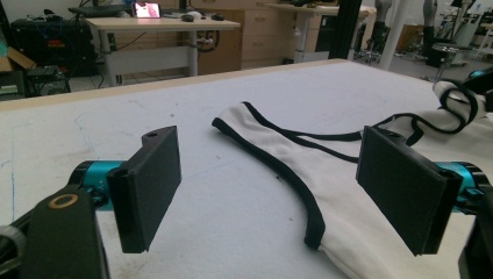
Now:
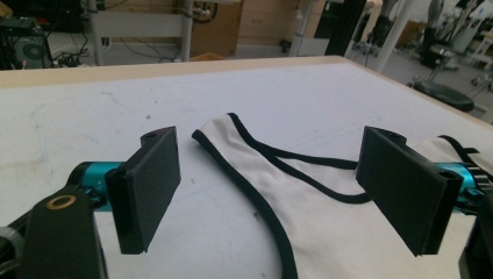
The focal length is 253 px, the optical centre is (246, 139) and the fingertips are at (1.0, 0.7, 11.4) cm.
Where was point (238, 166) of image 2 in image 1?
[256, 143]
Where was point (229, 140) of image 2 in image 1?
[246, 122]
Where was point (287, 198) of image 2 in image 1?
[305, 160]
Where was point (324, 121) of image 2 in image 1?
[332, 107]
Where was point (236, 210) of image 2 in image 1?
[260, 175]
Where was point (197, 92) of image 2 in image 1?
[211, 94]
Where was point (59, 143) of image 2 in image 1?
[101, 138]
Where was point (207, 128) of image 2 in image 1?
[225, 115]
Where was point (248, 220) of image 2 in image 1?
[271, 181]
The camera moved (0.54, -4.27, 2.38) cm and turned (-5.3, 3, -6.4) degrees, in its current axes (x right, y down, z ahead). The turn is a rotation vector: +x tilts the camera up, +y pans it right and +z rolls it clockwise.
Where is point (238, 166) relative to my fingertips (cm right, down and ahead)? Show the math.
Same point in image 1: (256, 143)
Lens distortion: small
With the camera's turn undone = (256, 143) rotated by (5.3, -3, 6.4) degrees = (244, 120)
Parallax in y = 120 − 166 = -46 px
Pixels from centre = 120 − 139 = -19 px
Depth = (focal length × move down − pixels from centre × move ahead) / parallax = (253 × (-4.27) − (-19) × 2.38) / (-46) = (-1080.31 − (-45.22)) / (-46) = -1035.09 / (-46) = 22.5 cm
Right of the camera = (x − centre x) × depth / focal length = (238 − 246) × 22.5 / 253 = -0.7 cm
Down from the camera = (y − centre y) × depth / focal length = (166 − 139) × 22.5 / 253 = 2.4 cm
Offset = (right, down, depth) − fingertips = (-0.7, 2.4, 22.5) − (1.0, 0.7, 11.4) = (-1.7, 1.7, 11.1) cm
Would closing now pinch that exact spot? no
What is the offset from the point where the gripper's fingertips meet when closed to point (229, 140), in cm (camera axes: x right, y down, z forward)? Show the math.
Same point in image 1: (246, 122)
Lens distortion: small
With the camera's turn undone = (246, 122) rotated by (5.3, -3, 6.4) degrees = (236, 98)
Parallax in y = 98 − 140 = -42 px
Pixels from centre = 98 − 139 = -41 px
Depth = (focal length × move down − pixels from centre × move ahead) / parallax = (253 × (-4.27) − (-41) × 2.38) / (-42) = (-1080.31 − (-97.58)) / (-42) = -982.73 / (-42) = 23.4 cm
Right of the camera = (x − centre x) × depth / focal length = (229 − 246) × 23.4 / 253 = -1.6 cm
Down from the camera = (y − centre y) × depth / focal length = (140 − 139) × 23.4 / 253 = 0.1 cm
Offset = (right, down, depth) − fingertips = (-1.6, 0.1, 23.4) − (1.0, 0.7, 11.4) = (-2.6, -0.6, 12.0) cm
Would closing now pinch that exact spot? no
